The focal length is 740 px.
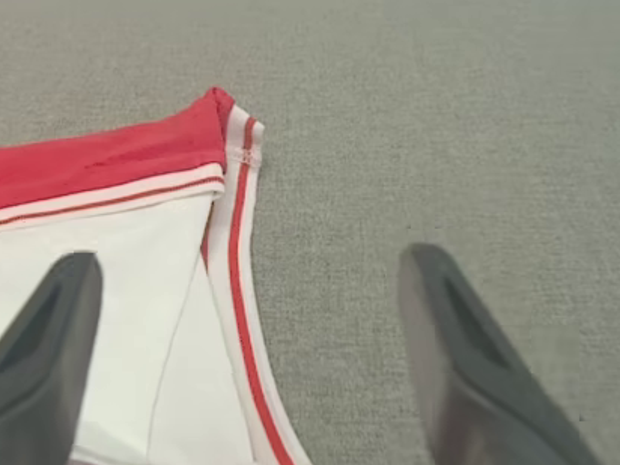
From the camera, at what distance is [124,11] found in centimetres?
42.5

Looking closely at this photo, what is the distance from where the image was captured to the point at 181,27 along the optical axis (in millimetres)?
403

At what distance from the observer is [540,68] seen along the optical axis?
14.31 inches

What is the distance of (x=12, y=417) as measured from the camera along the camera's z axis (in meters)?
0.075

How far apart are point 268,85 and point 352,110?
0.045 metres

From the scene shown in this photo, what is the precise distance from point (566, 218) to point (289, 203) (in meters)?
0.102

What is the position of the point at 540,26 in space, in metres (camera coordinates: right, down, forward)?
(0.121, -0.109, 0.402)

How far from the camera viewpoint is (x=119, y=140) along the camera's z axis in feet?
0.922

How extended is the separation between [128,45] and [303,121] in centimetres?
12.3

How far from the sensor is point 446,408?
8.7cm

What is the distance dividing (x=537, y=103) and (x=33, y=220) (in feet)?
0.729

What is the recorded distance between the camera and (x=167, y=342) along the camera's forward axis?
0.225m

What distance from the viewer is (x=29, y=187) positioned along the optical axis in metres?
0.263

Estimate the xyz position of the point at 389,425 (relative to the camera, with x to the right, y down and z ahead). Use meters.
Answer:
(0.022, 0.056, 0.220)

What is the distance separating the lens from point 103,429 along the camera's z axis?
199 mm

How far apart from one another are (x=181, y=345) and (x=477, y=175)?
14.0 cm

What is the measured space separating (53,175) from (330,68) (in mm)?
152

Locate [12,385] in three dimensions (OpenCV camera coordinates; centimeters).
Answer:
(-3.2, 1.7, 7.8)
